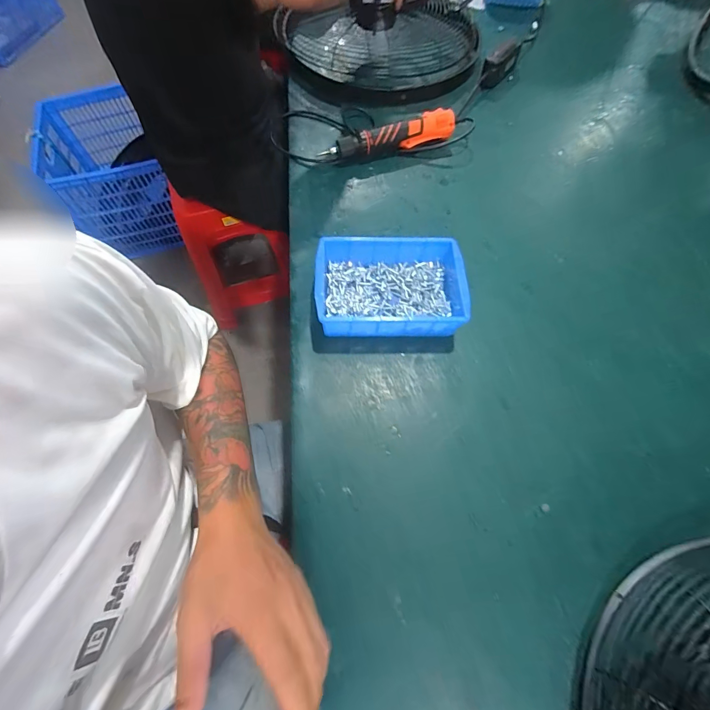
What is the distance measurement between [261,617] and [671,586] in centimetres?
41.4

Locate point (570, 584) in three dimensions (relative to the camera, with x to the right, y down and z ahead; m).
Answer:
(0.226, 0.240, 0.390)

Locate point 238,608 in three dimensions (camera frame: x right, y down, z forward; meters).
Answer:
(-0.087, 0.187, 0.265)

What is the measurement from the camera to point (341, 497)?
41.7 cm

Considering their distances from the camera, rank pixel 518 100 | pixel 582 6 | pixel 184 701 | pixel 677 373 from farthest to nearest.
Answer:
1. pixel 582 6
2. pixel 518 100
3. pixel 677 373
4. pixel 184 701

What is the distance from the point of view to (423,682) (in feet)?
1.177

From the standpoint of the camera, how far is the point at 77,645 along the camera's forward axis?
226mm

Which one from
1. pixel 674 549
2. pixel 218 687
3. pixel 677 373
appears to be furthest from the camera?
pixel 677 373

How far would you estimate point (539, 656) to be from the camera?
14.41 inches

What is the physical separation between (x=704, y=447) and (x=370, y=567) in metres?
0.447

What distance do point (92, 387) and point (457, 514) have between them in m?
0.377

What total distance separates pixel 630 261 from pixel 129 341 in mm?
705

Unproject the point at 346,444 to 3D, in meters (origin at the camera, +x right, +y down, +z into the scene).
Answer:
(-0.012, 0.110, 0.444)

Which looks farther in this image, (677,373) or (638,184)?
(638,184)

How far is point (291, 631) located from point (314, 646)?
0.072ft

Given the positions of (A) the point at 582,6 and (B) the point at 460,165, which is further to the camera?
(A) the point at 582,6

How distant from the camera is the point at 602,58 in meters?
0.798

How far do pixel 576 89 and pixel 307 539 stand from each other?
1.010 metres

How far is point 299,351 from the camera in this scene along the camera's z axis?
0.480 meters

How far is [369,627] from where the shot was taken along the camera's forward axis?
0.368 meters

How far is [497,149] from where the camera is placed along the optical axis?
66.0 cm

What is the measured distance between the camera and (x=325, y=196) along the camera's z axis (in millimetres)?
588

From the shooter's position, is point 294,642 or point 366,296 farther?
point 366,296
